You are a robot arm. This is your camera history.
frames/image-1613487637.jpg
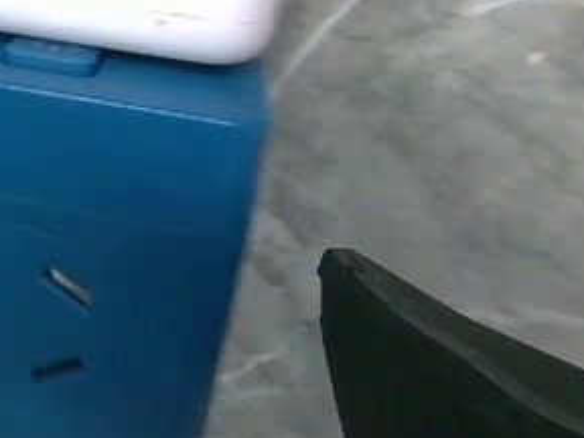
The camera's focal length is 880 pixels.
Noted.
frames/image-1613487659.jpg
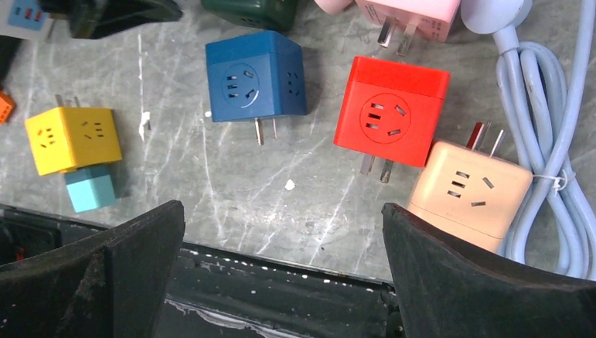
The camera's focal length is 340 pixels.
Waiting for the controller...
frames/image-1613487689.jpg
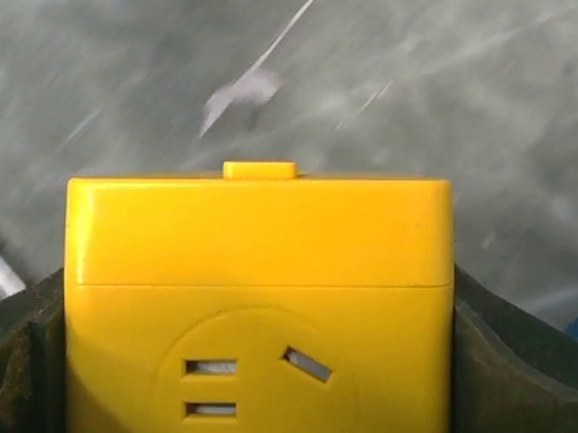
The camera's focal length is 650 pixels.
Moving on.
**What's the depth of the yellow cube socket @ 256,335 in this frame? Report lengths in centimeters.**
9.5

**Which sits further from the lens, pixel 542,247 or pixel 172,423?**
pixel 542,247

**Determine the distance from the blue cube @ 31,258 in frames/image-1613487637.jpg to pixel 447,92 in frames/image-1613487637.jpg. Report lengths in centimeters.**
9.4

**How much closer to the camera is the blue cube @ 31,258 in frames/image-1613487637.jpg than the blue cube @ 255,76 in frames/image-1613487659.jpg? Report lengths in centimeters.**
12.3

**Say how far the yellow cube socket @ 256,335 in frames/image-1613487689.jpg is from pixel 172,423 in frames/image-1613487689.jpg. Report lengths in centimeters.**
1.8

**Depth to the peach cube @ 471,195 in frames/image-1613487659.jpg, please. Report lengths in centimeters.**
20.2

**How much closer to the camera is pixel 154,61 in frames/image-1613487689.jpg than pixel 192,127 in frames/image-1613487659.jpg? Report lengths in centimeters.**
10.6

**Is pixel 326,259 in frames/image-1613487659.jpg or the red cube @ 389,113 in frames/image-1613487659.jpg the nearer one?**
red cube @ 389,113 in frames/image-1613487659.jpg

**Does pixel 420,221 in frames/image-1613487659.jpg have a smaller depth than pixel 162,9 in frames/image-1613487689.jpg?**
Yep.

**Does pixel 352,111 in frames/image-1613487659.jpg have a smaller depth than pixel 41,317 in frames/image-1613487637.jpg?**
Nope.

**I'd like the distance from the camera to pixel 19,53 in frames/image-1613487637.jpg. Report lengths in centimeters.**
10.9

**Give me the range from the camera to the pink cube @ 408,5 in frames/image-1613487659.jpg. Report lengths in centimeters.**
19.4

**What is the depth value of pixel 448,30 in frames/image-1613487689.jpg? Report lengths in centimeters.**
18.9

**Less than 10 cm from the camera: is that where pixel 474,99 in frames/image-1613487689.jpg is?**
Nope.

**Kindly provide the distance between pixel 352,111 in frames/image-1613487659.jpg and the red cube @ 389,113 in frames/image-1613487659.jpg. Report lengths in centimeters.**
2.3

